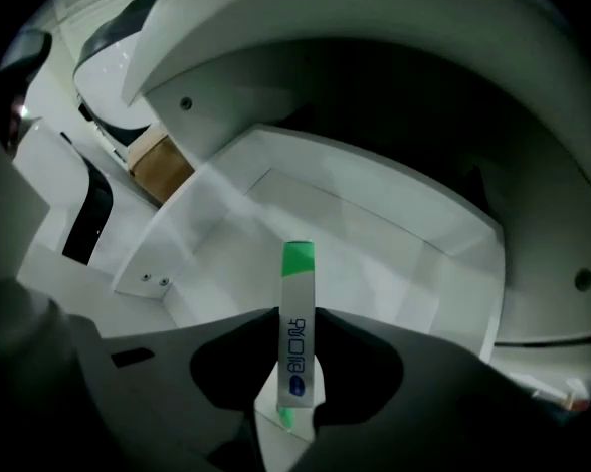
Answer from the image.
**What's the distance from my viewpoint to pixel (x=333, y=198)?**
8.1 inches

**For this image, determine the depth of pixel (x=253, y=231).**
7.9 inches

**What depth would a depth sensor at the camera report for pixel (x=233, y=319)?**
3.0 inches

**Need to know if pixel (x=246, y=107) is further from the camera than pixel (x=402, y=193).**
yes

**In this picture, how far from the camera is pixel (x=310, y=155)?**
6.8 inches

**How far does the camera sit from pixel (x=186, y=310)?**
6.8 inches

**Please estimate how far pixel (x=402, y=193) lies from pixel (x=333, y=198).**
3.6 inches

